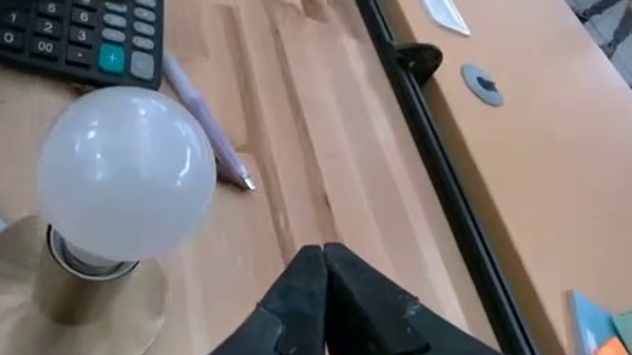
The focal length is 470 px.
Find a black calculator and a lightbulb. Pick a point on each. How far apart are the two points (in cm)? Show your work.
Black calculator: at (78, 39), depth ≈ 32.7 cm
Lightbulb: at (126, 158), depth ≈ 14.5 cm
Gap across the image ≈ 13.5 cm
Depth gap = 32.7 - 14.5 = 18.2 cm
Straight-line distance = sqrt(gap across the image^2 + depth gap^2) = sqrt(13.5^2 + 18.2^2) = 22.7 cm
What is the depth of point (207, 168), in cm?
16.4
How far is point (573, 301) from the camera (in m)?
0.47
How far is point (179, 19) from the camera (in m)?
0.42
